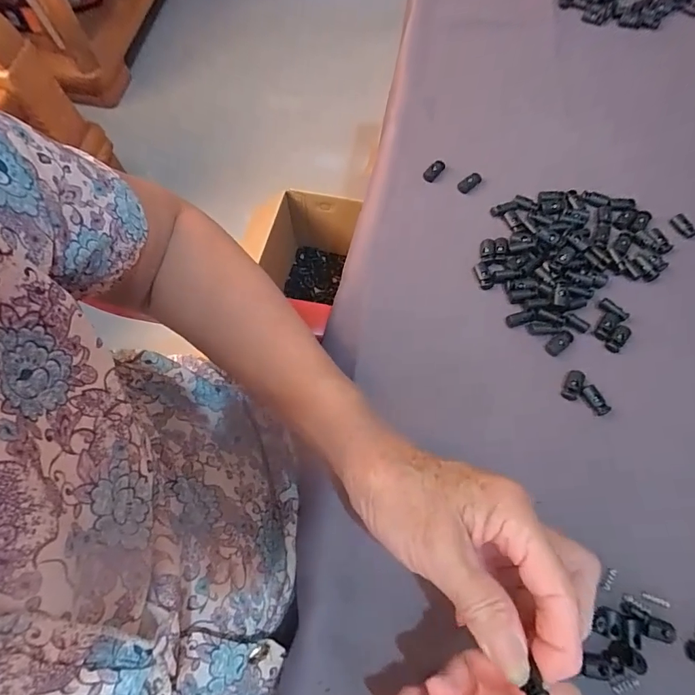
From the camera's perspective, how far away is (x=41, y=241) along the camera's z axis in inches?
7.73

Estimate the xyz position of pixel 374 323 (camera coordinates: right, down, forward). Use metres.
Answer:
(0.027, -0.024, 0.433)

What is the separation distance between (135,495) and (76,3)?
1.400m

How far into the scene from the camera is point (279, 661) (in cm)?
26.3

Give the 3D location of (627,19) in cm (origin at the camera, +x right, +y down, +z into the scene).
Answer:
(30.0, -35.1, 46.8)

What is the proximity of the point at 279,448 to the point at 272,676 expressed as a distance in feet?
0.466

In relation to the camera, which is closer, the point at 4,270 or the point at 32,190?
the point at 4,270

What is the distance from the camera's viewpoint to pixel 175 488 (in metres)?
0.256

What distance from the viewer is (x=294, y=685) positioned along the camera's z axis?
9.64 inches

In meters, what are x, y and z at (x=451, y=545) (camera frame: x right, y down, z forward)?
(0.046, 0.088, 0.194)

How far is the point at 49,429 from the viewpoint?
174mm

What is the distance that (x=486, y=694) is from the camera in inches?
7.92

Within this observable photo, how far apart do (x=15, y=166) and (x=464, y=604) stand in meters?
0.273

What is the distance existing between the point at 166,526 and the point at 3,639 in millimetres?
77

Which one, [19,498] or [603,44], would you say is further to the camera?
[603,44]

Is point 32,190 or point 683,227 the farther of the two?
point 683,227

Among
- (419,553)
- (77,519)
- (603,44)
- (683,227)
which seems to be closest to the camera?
(77,519)

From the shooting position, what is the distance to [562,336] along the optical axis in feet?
1.047

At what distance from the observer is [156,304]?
308mm

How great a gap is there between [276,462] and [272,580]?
0.264 ft

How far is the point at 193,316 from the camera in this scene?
0.302 m

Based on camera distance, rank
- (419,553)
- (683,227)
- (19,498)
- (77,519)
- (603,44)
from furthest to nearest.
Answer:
1. (603,44)
2. (683,227)
3. (419,553)
4. (77,519)
5. (19,498)

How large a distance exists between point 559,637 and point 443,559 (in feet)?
0.176
